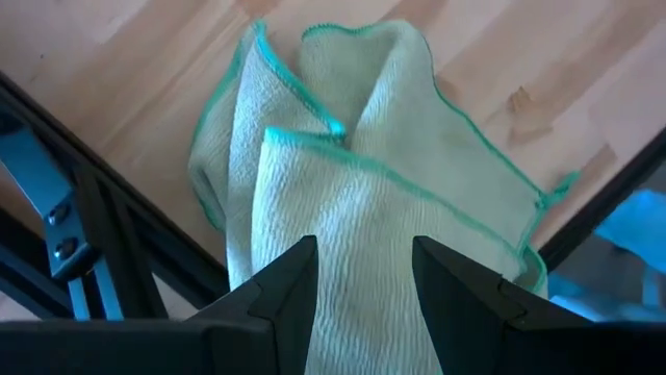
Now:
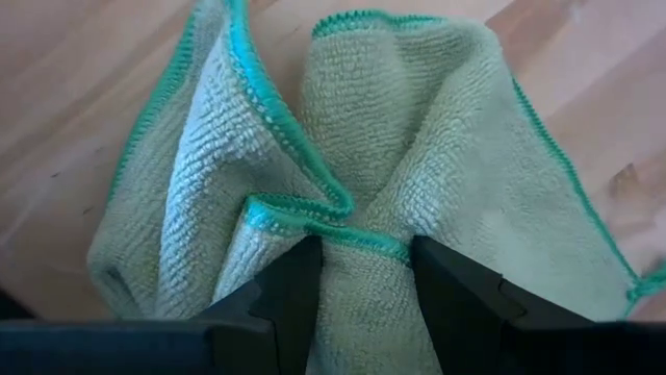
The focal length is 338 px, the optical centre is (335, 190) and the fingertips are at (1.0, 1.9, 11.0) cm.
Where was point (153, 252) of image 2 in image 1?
[223, 161]
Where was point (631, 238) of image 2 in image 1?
[534, 141]
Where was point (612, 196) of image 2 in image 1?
[511, 111]
